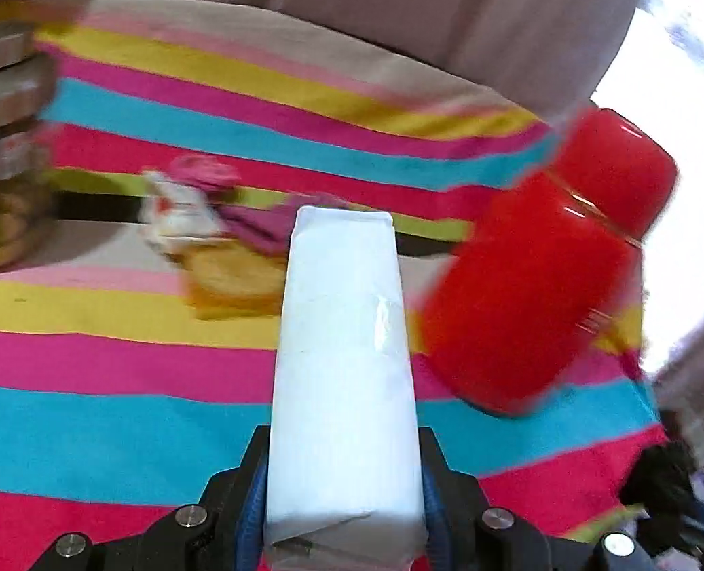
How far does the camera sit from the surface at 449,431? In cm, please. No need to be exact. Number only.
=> 28
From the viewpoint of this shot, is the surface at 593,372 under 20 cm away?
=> Nope
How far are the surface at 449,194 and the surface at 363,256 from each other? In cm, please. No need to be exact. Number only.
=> 46
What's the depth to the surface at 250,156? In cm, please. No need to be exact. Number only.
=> 48
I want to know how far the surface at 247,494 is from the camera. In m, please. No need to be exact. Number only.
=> 0.08
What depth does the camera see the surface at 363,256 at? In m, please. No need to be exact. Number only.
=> 0.14
